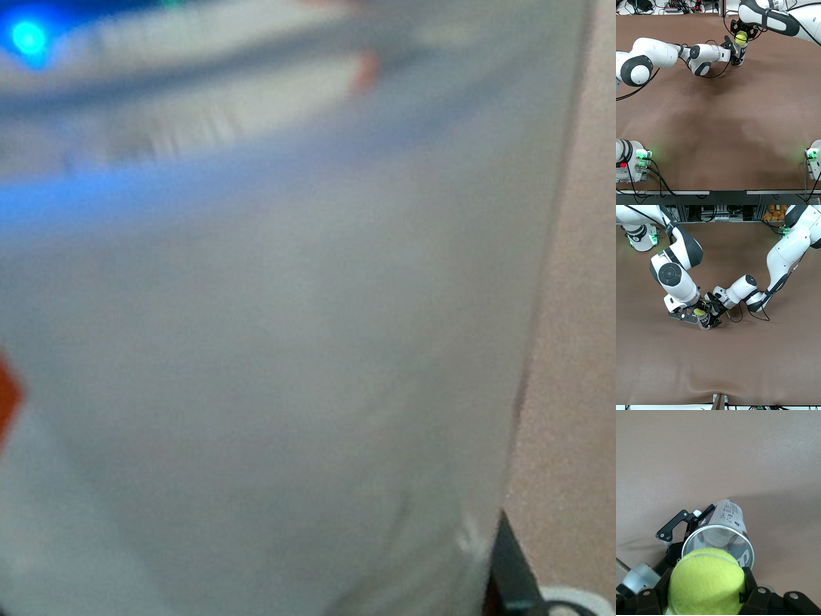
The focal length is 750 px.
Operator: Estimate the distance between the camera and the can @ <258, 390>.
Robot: 75 millimeters
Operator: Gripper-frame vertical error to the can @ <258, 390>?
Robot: up: 59 millimeters
